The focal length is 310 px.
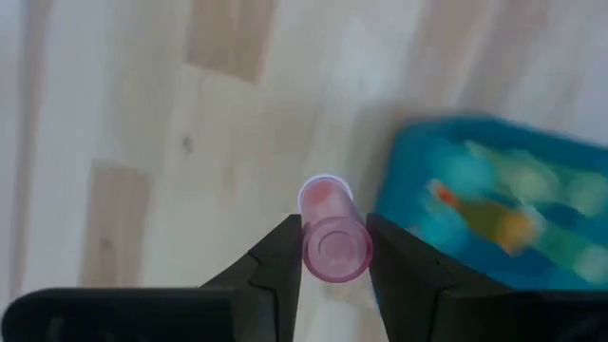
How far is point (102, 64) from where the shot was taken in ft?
0.594

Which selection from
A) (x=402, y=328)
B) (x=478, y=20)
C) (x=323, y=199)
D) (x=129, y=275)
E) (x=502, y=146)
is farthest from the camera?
(x=129, y=275)

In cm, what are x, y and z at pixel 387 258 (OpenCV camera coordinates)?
(2.2, 2.3, 8.4)

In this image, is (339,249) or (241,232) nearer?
(339,249)

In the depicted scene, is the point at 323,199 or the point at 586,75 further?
the point at 586,75

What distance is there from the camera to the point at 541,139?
0.151 m

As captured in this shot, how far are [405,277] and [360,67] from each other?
0.507ft

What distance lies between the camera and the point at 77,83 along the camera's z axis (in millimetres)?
182

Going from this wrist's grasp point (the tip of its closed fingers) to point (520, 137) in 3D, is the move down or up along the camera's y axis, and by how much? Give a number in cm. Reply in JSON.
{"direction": "up", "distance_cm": 3.6}

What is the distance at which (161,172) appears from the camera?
0.664 feet

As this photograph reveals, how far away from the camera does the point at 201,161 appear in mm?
203

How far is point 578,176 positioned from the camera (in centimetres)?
16.8

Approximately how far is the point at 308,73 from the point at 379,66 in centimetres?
4.6

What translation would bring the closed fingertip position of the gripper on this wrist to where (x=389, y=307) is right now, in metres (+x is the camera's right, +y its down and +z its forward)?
(0.012, 0.018, -0.025)

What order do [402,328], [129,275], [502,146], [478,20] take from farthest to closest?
[129,275]
[478,20]
[502,146]
[402,328]

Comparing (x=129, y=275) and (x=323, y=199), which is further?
(x=129, y=275)

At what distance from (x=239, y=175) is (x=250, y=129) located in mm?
32

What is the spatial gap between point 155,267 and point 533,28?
0.305 metres

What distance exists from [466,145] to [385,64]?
0.078 meters

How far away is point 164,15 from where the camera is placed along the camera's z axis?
17.8 centimetres

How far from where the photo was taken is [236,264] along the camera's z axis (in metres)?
0.069

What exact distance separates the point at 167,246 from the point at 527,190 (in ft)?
0.739

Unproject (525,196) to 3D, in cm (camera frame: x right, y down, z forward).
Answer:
(11.6, 1.2, 16.2)

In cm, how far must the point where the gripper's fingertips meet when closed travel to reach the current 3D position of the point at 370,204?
12.1

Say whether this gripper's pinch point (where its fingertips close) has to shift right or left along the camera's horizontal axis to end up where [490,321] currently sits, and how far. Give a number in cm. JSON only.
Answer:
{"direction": "right", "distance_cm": 1.7}

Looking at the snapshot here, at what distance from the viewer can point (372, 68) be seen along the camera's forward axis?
19.8 cm

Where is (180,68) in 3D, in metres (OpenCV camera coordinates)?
(-0.076, -0.063, 0.186)
